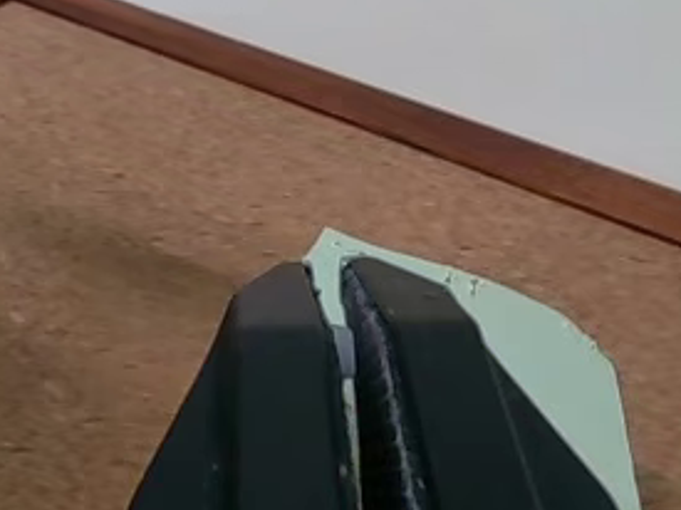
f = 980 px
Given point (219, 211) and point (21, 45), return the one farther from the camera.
Point (21, 45).
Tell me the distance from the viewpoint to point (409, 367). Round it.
8 cm.
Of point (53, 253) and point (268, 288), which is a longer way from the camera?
Point (53, 253).
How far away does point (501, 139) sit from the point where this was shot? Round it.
27 cm.
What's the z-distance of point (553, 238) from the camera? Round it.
24 cm.
